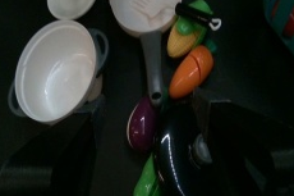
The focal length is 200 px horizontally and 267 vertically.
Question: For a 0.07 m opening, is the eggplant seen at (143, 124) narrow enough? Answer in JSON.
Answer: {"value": true}

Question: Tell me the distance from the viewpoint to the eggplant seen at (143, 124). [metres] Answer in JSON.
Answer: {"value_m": 0.263}

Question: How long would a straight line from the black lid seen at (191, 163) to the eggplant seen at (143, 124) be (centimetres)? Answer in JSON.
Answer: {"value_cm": 6.9}

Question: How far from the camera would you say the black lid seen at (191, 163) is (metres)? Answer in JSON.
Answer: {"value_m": 0.230}

